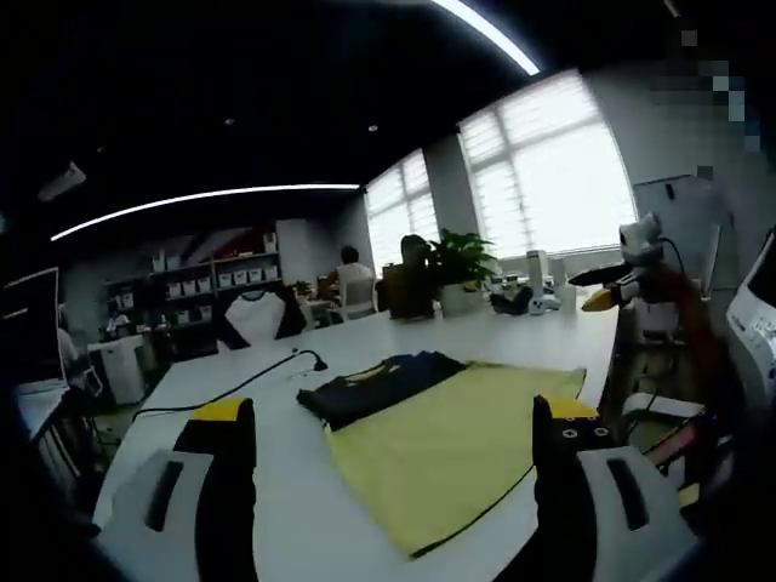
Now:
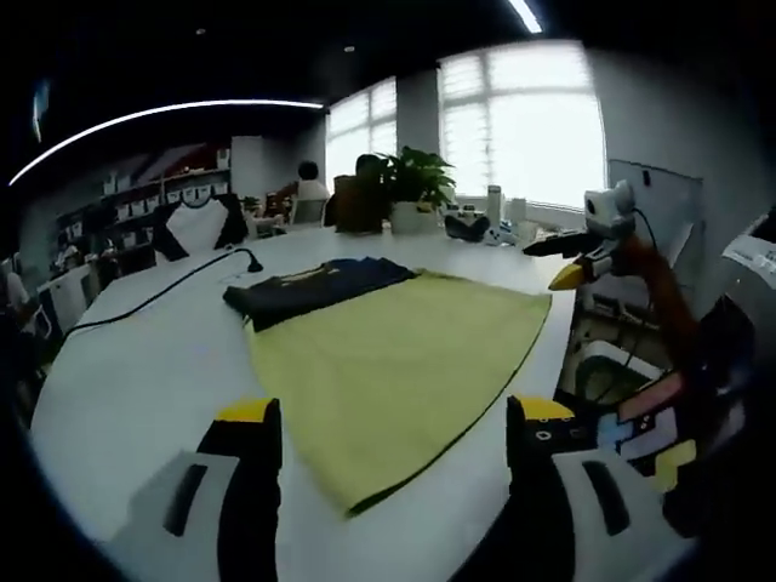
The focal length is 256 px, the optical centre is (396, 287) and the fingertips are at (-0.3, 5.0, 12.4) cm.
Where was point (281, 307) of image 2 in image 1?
[352, 409]
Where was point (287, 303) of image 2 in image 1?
[357, 405]
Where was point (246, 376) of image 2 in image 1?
[329, 472]
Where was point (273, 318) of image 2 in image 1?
[345, 419]
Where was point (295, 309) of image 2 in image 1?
[364, 411]
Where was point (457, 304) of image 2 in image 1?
[503, 391]
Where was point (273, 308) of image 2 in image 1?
[345, 411]
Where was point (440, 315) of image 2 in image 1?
[487, 406]
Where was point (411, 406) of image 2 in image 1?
[460, 484]
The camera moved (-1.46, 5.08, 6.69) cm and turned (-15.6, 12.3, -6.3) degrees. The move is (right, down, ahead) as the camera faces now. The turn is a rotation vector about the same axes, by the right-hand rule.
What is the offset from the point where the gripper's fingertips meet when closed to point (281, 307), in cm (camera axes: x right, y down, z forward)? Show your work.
Same point in image 1: (352, 409)
Lens distortion: too large to triangulate
Estimated depth: about 30.6 cm
Right of the camera: about -14.8 cm
Down from the camera: about 2.6 cm
Offset = (right, down, depth) - fingertips = (-14.8, 2.6, 30.6) - (-0.3, 5.0, 12.4) = (-14.5, -2.4, 18.2) cm
Between the fingers? no
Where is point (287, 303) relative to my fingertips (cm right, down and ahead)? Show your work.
Same point in image 1: (357, 405)
Lens distortion: too large to triangulate
Estimated depth: about 32.7 cm
Right of the camera: about -14.9 cm
Down from the camera: about 2.2 cm
Offset = (right, down, depth) - fingertips = (-14.9, 2.2, 32.7) - (-0.3, 5.0, 12.4) = (-14.6, -2.8, 20.3) cm
Between the fingers? no
